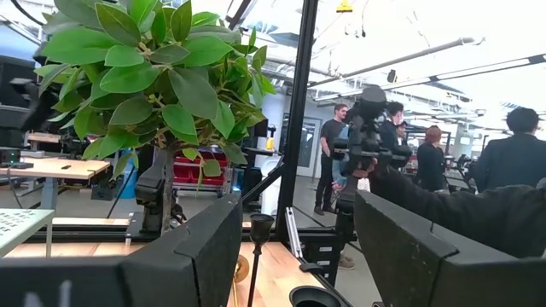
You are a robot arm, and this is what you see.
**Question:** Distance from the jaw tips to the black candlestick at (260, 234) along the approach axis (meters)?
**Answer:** 0.175m

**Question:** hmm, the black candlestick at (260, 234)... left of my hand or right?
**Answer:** left

